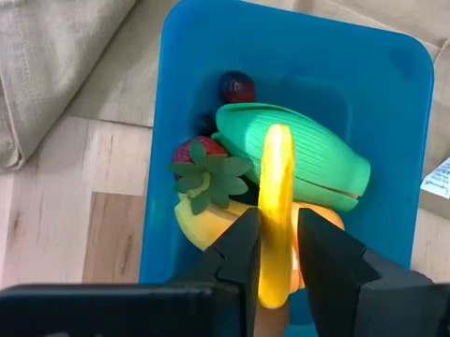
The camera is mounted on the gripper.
Is the tan cloth @ (61,56) positioned on the left of my jaws? yep
Is the blue container @ (346,73) within the 0.06m mark from the gripper's fingertips when measured in a straight line? nope
